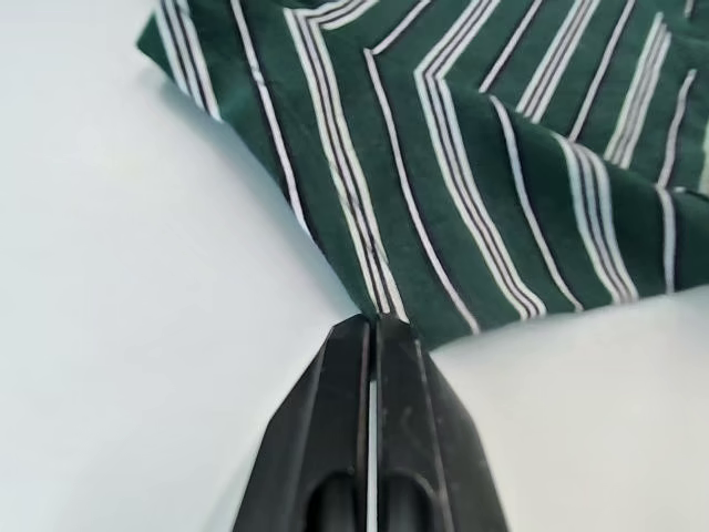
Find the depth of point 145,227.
~11.2 cm

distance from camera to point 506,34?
~16.1 cm

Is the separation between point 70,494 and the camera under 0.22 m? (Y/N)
Y

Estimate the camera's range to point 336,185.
~11.2 cm

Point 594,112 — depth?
~16.2 cm

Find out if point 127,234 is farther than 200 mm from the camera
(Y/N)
N

